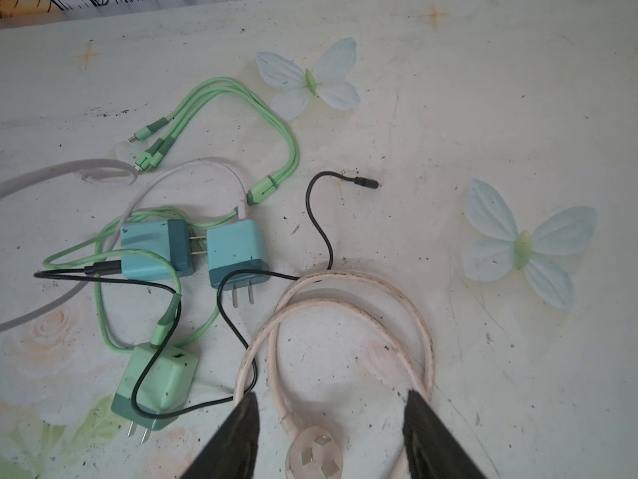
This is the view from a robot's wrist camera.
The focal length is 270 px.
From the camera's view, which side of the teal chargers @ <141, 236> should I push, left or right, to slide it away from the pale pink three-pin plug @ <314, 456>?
right
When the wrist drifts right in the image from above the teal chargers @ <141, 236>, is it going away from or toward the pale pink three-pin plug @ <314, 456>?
toward
